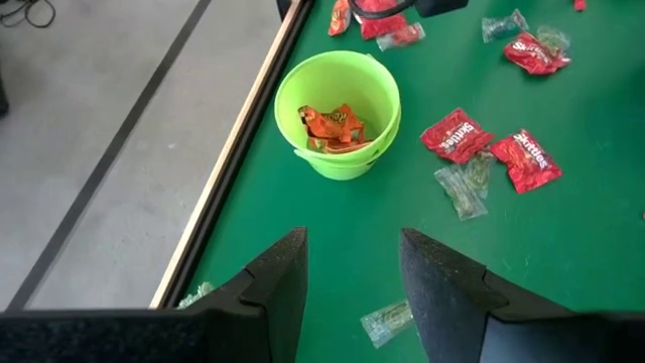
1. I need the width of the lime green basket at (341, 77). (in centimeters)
I'd estimate 15.2cm.
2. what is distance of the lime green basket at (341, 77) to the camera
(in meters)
0.438m or so.
